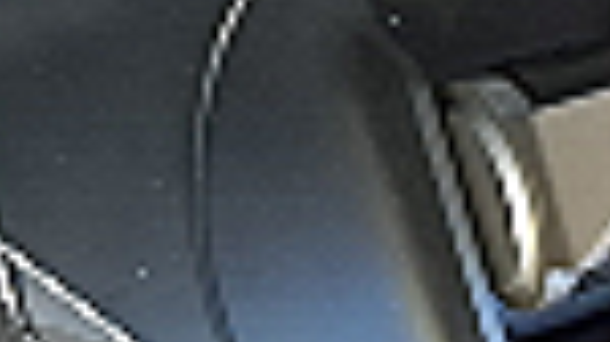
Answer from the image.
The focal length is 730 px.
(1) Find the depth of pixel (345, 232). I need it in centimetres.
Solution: 40.4cm
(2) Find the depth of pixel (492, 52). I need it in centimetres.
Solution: 46.1cm
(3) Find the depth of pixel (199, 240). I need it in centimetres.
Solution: 39.6cm
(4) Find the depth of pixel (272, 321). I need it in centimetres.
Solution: 39.2cm
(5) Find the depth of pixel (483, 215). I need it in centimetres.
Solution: 36.5cm
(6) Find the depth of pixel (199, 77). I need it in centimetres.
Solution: 41.3cm
